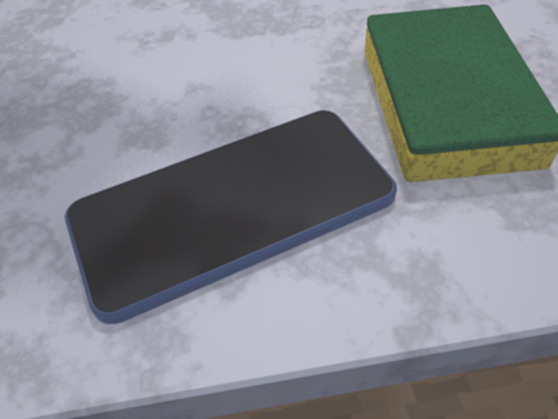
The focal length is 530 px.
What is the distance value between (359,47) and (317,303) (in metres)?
0.18

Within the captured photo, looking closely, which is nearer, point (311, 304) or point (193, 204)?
point (311, 304)

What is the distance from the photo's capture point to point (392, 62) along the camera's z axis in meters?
0.28

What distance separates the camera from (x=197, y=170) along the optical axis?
258 mm

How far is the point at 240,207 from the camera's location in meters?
0.24

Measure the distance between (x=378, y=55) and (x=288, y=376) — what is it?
17.6 cm

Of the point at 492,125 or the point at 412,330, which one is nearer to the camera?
the point at 412,330

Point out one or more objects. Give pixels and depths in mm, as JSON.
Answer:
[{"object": "phone", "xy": [221, 213], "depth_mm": 240}]

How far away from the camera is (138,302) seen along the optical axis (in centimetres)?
21.4

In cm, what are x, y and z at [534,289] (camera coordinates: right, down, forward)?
(10.5, 3.3, 21.7)

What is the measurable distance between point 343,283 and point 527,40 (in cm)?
21.0

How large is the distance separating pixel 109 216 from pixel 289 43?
0.545ft

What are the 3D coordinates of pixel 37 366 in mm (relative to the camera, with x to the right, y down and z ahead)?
(-95, 62, 207)

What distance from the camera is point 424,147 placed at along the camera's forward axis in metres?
0.24

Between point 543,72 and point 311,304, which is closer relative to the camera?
point 311,304

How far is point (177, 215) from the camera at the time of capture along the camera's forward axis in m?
0.24

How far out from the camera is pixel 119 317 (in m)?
0.21

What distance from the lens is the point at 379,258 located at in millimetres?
230
